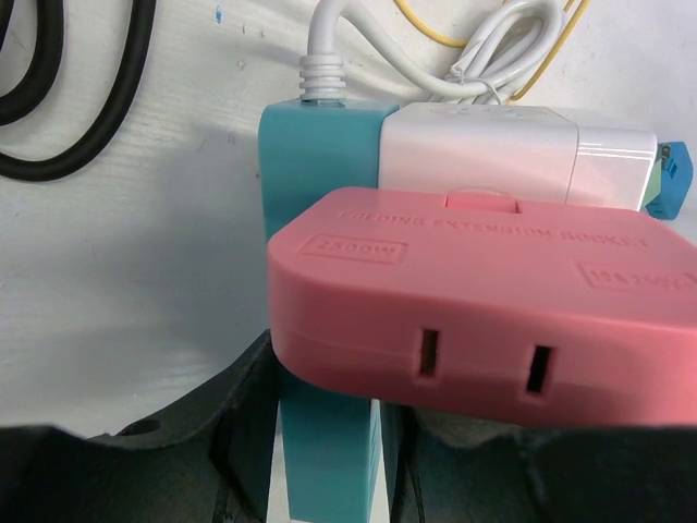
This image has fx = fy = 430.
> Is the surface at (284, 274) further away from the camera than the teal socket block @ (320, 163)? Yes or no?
no
